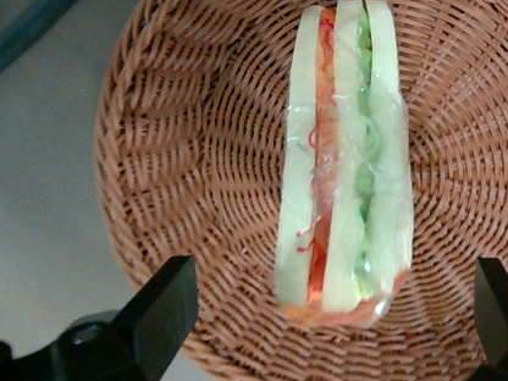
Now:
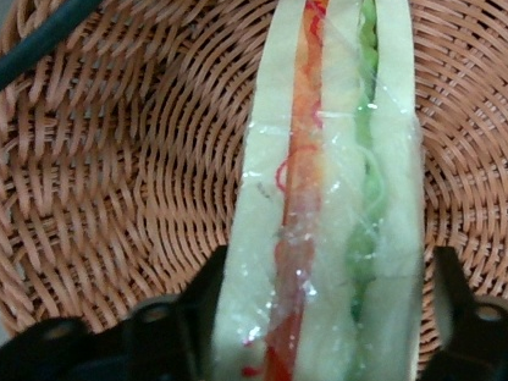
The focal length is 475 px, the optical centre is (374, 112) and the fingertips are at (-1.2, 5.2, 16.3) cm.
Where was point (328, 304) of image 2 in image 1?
[346, 209]
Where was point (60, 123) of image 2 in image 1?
[150, 122]
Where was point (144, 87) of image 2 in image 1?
[204, 91]
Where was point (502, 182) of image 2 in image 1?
[474, 139]
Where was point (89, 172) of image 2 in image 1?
[170, 157]
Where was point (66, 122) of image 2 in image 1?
[154, 121]
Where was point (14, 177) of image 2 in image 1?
[123, 162]
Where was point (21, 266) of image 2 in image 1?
[130, 228]
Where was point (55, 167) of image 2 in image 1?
[148, 154]
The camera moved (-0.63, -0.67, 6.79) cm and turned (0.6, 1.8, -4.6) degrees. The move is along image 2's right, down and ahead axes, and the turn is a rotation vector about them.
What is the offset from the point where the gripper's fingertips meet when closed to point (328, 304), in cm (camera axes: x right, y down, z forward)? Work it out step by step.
Match in image 1: (346, 209)
Lens distortion: small
With the camera's turn undone = (346, 209) rotated by (-0.6, -1.8, 4.6) degrees = (323, 211)
Shift in y = 211 − 304 = -93 px
Pixels from centre = 211 − 112 = 99 px
Depth = (focal length × move down − pixels from centre × move ahead) / shift = (475 × (-0.67) − 99 × 6.79) / (-93) = (-318.25 − 672.21) / (-93) = -990.46 / (-93) = 10.7 cm
Right of the camera = (x − centre x) × depth / focal length = (328 − 374) × 10.7 / 475 = -1.0 cm
Down from the camera = (y − centre y) × depth / focal length = (304 − 112) × 10.7 / 475 = 4.3 cm
From the fingertips = (right, down, depth) − fingertips = (-1.0, 4.3, 10.7) − (-1.2, 5.2, 16.3) = (0.2, -0.9, -5.6) cm
Between the fingers? no
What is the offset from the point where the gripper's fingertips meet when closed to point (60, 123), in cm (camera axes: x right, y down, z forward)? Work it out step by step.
Match in image 1: (150, 122)
Lens distortion: small
With the camera's turn undone = (150, 122) rotated by (-0.6, -1.8, 4.6) degrees = (131, 108)
Shift in x = 131 − 60 = 71 px
Pixels from centre = 131 − 374 = -243 px
Depth = (focal length × move right − pixels from centre × move ahead) / shift = (475 × (-0.63) − (-243) × 6.79) / 71 = (-299.25 − (-1649.97)) / 71 = 1350.72 / 71 = 19.0 cm
Right of the camera ≈ -12.7 cm
Down from the camera ≈ 0.5 cm
From the fingertips = (right, down, depth) − fingertips = (-12.7, 0.5, 19.0) − (-1.2, 5.2, 16.3) = (-11.5, -4.7, 2.7) cm
Between the fingers? no
